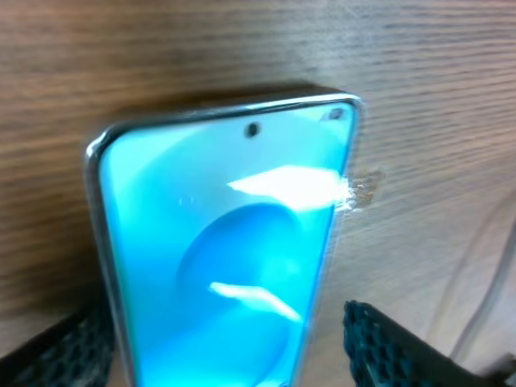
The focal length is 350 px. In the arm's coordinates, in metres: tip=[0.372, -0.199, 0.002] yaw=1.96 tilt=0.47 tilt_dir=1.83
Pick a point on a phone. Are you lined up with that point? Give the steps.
Phone: pixel (214, 178)
Where the gripper would land: (219, 298)
Error right in the image ≈ -0.001 m
Error up in the image ≈ 0.039 m
Image right, in the arm's axes = (cos(yaw), sin(yaw)) = (cos(1.96), sin(1.96)) = (-0.379, 0.925)
Image up, in the arm's axes = (-sin(yaw), cos(yaw)) = (-0.925, -0.379)
Move = error right × image right + error up × image up = -0.001 × (-0.379, 0.925) + 0.039 × (-0.925, -0.379) = (-0.036, -0.016) m
New position = tip + move = (0.372, -0.199) + (-0.036, -0.016) = (0.336, -0.215) m
Length of the move = √((-0.036)² + (-0.016)²) = 0.039 m
Lined up (within 0.02 m)? 0.039 ≥ 0.02, so no
